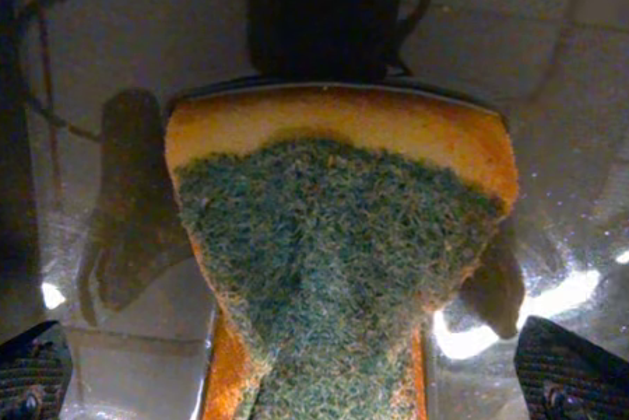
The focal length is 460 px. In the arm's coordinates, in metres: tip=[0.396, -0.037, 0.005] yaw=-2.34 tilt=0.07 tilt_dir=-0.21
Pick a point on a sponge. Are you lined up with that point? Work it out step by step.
Sponge: pixel (338, 252)
Spot straight below the gripper: (289, 342)
Gap right in the image ≈ 0.008 m
Gap up in the image ≈ 0.027 m
Image right, in the arm's axes = (cos(yaw), sin(yaw)) = (cos(-2.34), sin(-2.34)) = (-0.696, -0.718)
Image up, in the arm's axes = (-sin(yaw), cos(yaw)) = (0.718, -0.696)
Move = gap right · image right + gap up · image up = 0.008 · (-0.696, -0.718) + 0.027 · (0.718, -0.696) = (0.014, -0.025) m
Target = tip + move = (0.396, -0.037) + (0.014, -0.025) = (0.410, -0.062) m
Length of the move = √(0.014² + (-0.025)²) = 0.029 m
Lined up (within 0.02 m)? 0.029 ≥ 0.02, so no
